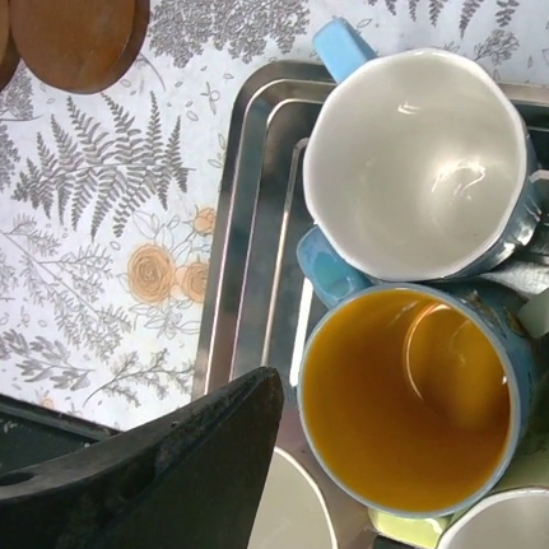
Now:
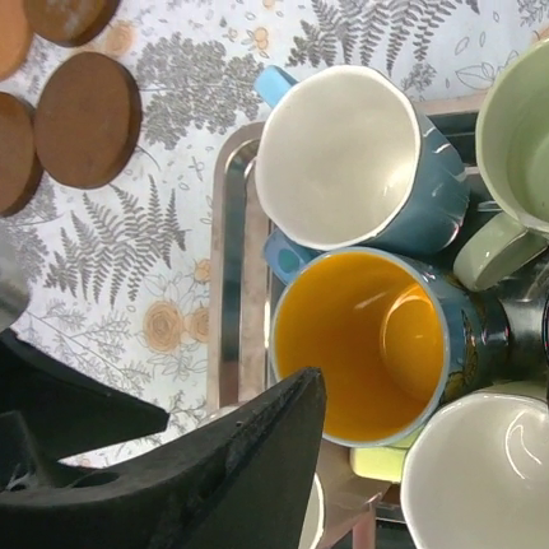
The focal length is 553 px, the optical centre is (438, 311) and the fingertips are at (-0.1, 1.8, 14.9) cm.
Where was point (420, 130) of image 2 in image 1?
[526, 154]
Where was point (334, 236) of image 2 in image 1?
[386, 254]
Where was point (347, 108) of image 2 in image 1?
[430, 101]
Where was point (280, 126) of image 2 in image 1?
[344, 105]
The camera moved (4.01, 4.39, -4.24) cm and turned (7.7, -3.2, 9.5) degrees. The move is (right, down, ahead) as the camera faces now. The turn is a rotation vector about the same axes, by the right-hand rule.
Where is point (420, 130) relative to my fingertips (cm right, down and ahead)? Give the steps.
In image 1: (526, 154)
Lens distortion: small
Corrected for the turn = (526, 154) rotated by (-7.7, 3.2, -9.5) degrees = (534, 216)
Parallax in x = 534 - 420 = 114 px
Pixels from centre = 534 - 438 = 96 px
Depth = (focal length · move right - pixels from centre · move ahead) / parallax = (553 · 4.01 - 96 · (-4.24)) / 114 = (2217.53 - (-407.04)) / 114 = 2624.57 / 114 = 23.0 cm
Right of the camera = (x - centre x) · depth / focal length = (420 - 438) · 23.0 / 553 = -0.7 cm
Down from the camera = (y - centre y) · depth / focal length = (130 - 311) · 23.0 / 553 = -7.5 cm
From the fingertips = (right, down, depth) - fingertips = (-0.7, -7.5, 23.0) - (-0.1, 1.8, 14.9) = (-0.6, -9.3, 8.1) cm
Between the fingers? no
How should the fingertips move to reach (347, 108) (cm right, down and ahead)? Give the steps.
In image 1: (430, 101)
Lens distortion: small
Corrected for the turn = (430, 101) rotated by (-7.7, 3.2, -9.5) degrees = (433, 184)
Parallax in x = 433 - 347 = 86 px
Pixels from centre = 433 - 438 = -5 px
Depth = (focal length · move right - pixels from centre · move ahead) / parallax = (553 · 4.01 - (-5) · (-4.24)) / 86 = (2217.53 - 21.2) / 86 = 2196.33 / 86 = 25.5 cm
Right of the camera = (x - centre x) · depth / focal length = (347 - 438) · 25.5 / 553 = -4.2 cm
Down from the camera = (y - centre y) · depth / focal length = (108 - 311) · 25.5 / 553 = -9.4 cm
From the fingertips = (right, down, depth) - fingertips = (-4.2, -9.4, 25.5) - (-0.1, 1.8, 14.9) = (-4.1, -11.2, 10.6) cm
Between the fingers? no
